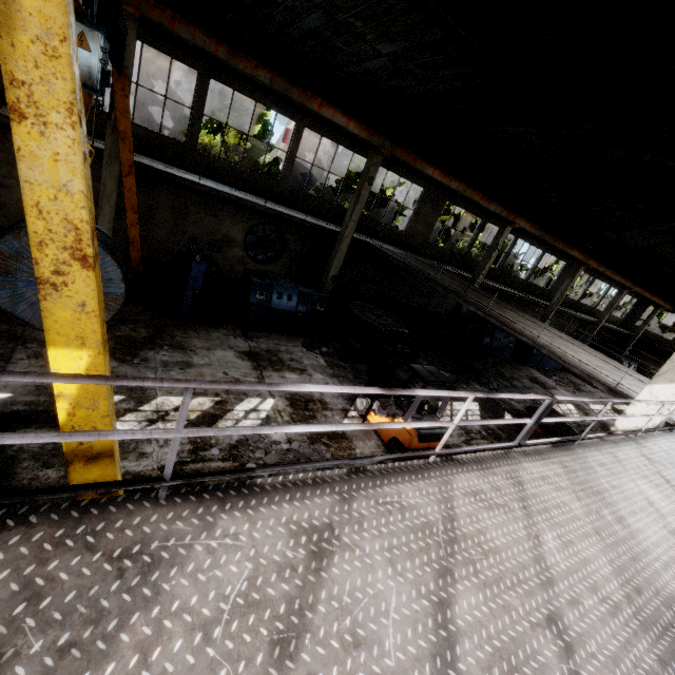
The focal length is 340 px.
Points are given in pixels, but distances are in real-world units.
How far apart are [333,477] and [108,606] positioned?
121cm

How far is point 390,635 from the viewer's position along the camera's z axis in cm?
144

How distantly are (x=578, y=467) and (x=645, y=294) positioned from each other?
3976 centimetres

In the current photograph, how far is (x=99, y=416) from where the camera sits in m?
2.69

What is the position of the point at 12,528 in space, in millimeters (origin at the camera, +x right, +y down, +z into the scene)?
(-1227, 722, 1272)

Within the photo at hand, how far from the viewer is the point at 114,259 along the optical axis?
6.29 metres

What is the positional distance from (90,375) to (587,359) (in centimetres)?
1213

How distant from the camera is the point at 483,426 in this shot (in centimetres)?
1280

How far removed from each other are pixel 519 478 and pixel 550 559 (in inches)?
30.4

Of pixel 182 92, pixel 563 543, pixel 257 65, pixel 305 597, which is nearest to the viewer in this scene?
pixel 305 597

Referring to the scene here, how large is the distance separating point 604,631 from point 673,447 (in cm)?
523

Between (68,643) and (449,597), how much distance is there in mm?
1583

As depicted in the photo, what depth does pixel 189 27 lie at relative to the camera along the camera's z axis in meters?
9.79

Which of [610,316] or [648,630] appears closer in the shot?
[648,630]

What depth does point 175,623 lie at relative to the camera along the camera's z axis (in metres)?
1.21

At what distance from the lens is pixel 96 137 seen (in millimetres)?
12344

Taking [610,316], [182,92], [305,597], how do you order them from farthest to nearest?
[182,92] → [610,316] → [305,597]

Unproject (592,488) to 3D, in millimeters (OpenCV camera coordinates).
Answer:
(2425, 1441, 3213)

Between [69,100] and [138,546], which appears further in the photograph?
[69,100]

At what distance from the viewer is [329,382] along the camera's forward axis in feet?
37.4

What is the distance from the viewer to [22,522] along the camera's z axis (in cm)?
130

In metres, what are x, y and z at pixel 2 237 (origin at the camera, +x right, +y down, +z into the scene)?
(-5.41, -1.61, 5.46)

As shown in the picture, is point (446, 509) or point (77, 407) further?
point (77, 407)
